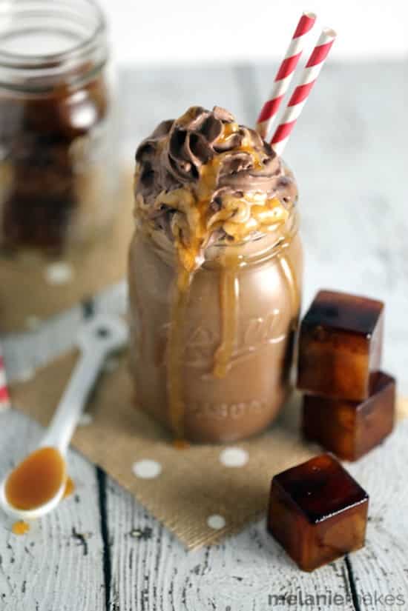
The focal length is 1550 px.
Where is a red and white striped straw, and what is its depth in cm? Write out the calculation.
Location: (285, 73)
Edge pixels: (260, 134), (310, 12)
Apparent size = sqrt((310 - 260)**2 + (134 - 12)**2) = 132 px
Real size ~ 6.1 cm
Distance = focal length * real size / apparent size = 1550 * 6.1 / 132 = 71.6 cm
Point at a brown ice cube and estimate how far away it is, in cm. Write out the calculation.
Location: (317, 512)
Edge pixels: (314, 458), (320, 565)
Apparent size = sqrt((320 - 314)**2 + (565 - 458)**2) = 107 px
Real size ~ 5.0 cm
Distance = focal length * real size / apparent size = 1550 * 5.0 / 107 = 72.4 cm
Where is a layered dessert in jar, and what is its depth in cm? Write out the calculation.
Location: (212, 278)
Edge pixels: (209, 112), (215, 438)
Apparent size = sqrt((215 - 209)**2 + (438 - 112)**2) = 326 px
Real size ~ 15.4 cm
Distance = focal length * real size / apparent size = 1550 * 15.4 / 326 = 73.2 cm
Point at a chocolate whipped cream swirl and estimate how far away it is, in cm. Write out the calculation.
Location: (206, 169)
Edge pixels: (136, 173), (282, 164)
Apparent size = sqrt((282 - 136)**2 + (173 - 164)**2) = 146 px
Real size ~ 6.6 cm
Distance = focal length * real size / apparent size = 1550 * 6.6 / 146 = 70.1 cm
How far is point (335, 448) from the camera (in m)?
0.778
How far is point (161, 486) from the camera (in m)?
0.762
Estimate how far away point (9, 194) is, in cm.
88.9
